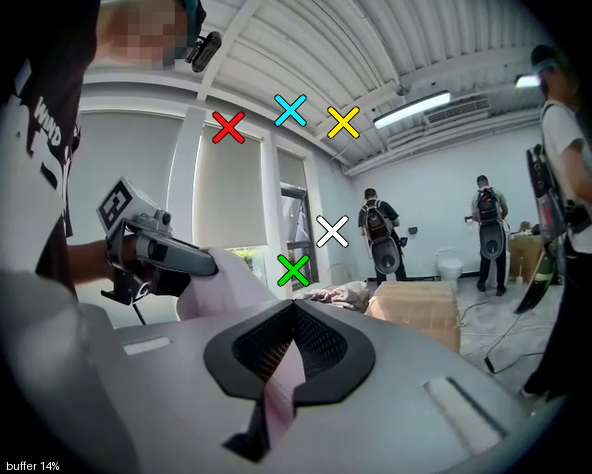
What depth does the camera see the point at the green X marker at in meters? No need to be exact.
2.1
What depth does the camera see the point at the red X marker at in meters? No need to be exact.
1.3
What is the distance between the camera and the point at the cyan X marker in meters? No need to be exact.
1.6
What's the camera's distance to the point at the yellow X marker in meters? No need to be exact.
1.6
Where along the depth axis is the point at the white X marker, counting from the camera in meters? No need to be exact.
2.2
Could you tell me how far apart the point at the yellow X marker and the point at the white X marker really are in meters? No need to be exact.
1.6
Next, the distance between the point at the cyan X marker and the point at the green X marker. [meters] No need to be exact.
2.3
